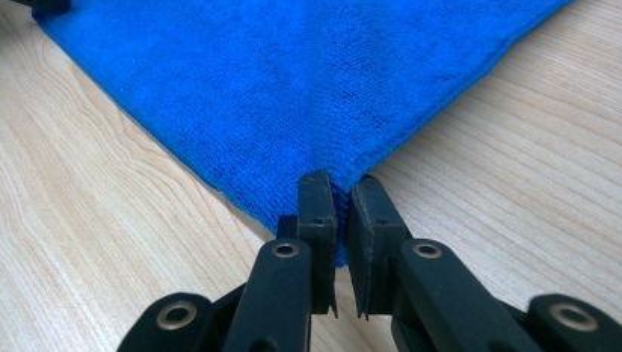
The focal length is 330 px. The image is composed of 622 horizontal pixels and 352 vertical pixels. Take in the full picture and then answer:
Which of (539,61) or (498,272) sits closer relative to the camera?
(498,272)

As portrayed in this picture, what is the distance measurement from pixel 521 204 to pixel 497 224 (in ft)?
0.042

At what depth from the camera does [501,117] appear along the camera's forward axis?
146 mm

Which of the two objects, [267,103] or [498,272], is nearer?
[498,272]

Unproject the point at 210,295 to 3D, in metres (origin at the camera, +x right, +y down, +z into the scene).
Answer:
(-0.041, 0.049, 0.133)

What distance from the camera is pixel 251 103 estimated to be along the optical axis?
6.75 inches

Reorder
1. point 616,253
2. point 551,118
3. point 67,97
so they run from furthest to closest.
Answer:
point 67,97 → point 551,118 → point 616,253

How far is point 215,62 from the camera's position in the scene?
18.9cm

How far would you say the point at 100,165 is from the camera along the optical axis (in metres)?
0.172

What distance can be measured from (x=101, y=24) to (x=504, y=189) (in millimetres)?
263

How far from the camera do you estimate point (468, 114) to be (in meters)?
0.149

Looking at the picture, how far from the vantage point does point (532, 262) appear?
0.120m

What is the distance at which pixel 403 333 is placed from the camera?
67mm

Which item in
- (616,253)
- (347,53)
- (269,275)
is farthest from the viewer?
(347,53)

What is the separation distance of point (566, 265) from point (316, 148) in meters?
0.104

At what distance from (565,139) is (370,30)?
0.106 m

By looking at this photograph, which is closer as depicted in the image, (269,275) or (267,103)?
(269,275)

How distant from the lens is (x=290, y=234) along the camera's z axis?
86 millimetres

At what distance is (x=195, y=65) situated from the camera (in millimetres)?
191

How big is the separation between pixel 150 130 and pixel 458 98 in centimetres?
15.6

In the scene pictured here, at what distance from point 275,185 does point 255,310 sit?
87 millimetres

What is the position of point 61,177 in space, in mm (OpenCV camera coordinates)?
(-135, 1, 173)

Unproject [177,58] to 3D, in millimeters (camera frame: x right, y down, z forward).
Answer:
(-81, -71, 196)
